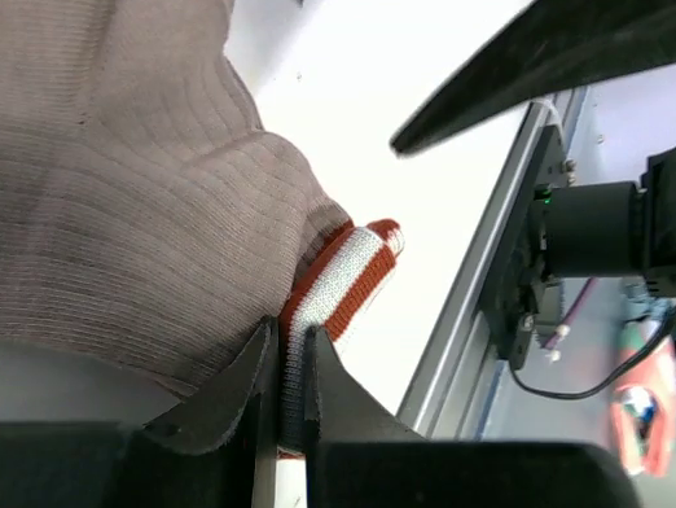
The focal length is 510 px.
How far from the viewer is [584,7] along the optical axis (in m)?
0.075

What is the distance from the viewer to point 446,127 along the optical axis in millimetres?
101

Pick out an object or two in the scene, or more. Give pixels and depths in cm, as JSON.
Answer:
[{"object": "taupe sock", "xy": [71, 195], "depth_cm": 9.9}]

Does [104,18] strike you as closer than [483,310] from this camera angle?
Yes

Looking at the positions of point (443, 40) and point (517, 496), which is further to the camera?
point (443, 40)

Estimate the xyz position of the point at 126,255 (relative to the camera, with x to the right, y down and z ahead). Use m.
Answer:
(-0.045, 0.000, 0.106)

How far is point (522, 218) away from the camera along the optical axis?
0.332 meters

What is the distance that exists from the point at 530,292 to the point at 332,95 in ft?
0.674

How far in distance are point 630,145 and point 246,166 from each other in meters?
0.592

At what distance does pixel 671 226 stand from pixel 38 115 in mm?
308

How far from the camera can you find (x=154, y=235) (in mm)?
111

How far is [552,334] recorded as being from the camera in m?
0.408

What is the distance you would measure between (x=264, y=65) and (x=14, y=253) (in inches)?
3.83

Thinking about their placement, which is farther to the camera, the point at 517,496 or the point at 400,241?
the point at 400,241

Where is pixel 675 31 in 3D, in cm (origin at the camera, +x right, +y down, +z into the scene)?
(6.1, -4.0, 9.6)

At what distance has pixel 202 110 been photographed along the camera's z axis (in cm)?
12.8

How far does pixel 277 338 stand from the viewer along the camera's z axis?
0.436 ft

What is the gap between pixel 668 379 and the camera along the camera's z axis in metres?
0.638
